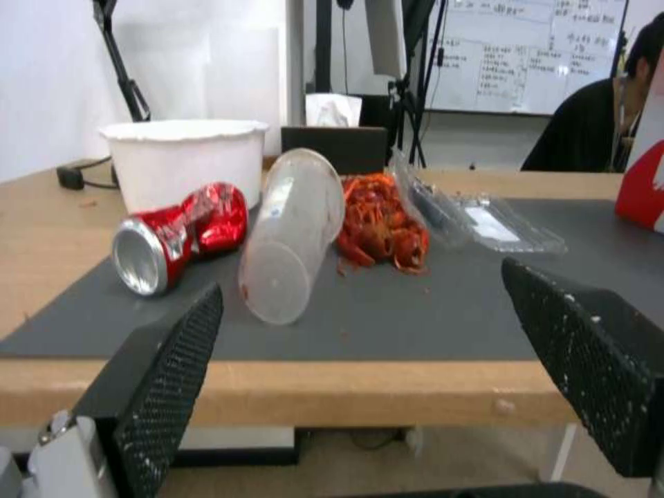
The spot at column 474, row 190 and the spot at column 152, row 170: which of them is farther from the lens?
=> The spot at column 474, row 190 is farther.
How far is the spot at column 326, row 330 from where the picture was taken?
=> The depth is 27.3 cm.
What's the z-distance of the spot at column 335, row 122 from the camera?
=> Somewhere near 76.7 cm.
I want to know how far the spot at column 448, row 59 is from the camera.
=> 239.8 cm from the camera.
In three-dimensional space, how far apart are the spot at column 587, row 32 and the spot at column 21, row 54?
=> approx 313.6 cm
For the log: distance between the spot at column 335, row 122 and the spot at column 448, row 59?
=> The distance is about 200.4 cm.
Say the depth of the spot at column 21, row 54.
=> That's 74.2 cm.
